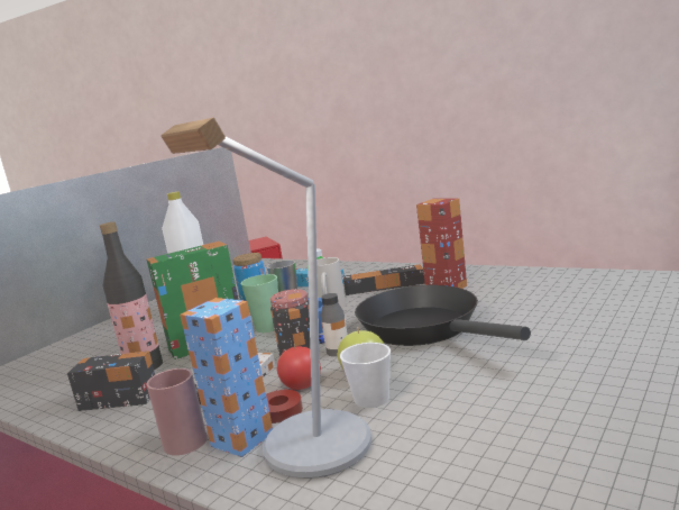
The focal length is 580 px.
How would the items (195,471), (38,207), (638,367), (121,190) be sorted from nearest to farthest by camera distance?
(195,471) → (638,367) → (38,207) → (121,190)

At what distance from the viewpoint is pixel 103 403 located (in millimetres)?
994

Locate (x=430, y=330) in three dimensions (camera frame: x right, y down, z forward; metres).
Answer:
(0.163, 0.137, 1.051)

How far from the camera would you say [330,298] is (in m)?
1.057

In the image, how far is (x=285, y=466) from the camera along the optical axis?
0.731 meters

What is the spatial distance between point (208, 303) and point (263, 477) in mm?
246

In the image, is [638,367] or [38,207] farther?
[38,207]

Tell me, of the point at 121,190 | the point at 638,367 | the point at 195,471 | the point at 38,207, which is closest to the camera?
the point at 195,471

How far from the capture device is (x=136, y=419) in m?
0.941

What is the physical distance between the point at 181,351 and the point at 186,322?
1.418 ft

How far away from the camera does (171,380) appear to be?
856 millimetres

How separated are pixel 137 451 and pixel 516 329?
0.607 meters

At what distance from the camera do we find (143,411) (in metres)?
0.966

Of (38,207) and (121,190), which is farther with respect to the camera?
(121,190)

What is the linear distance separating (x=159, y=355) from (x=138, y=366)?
0.175 meters

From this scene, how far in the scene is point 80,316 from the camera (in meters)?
1.446

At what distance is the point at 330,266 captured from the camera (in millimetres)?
1302

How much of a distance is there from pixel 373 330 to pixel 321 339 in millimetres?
109

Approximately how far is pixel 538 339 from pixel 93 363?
0.787 metres

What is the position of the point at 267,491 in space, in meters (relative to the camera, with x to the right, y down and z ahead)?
(-0.090, 0.296, 0.711)

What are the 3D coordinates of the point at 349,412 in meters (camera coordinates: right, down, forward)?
(0.015, 0.229, 0.837)

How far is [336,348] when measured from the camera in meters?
1.073
